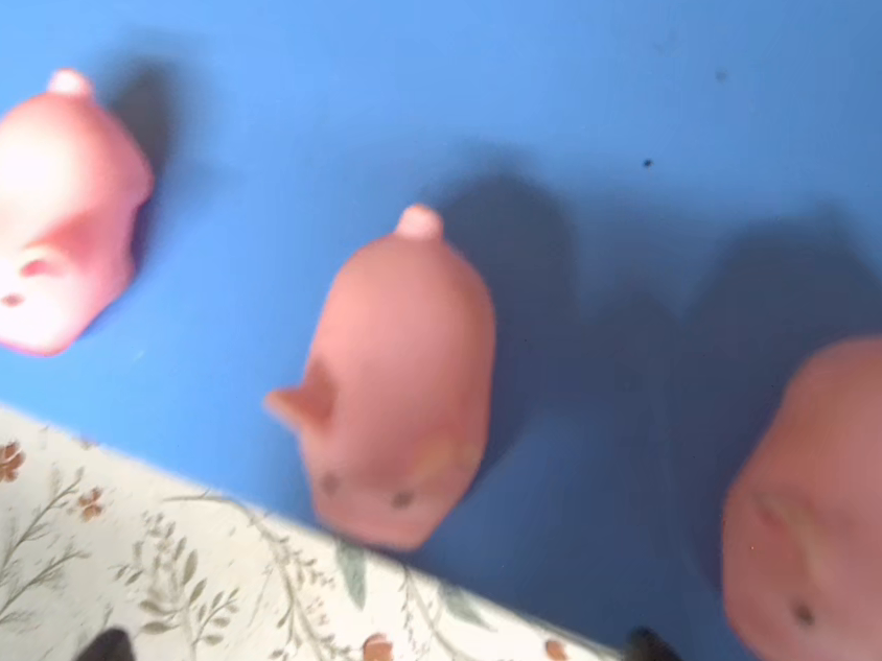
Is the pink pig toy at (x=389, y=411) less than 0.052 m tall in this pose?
yes
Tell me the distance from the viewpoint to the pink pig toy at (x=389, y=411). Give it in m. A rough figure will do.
0.11 m
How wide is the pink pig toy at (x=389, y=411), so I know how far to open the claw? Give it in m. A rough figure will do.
0.03 m
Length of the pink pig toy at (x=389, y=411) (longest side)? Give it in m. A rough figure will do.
0.05 m
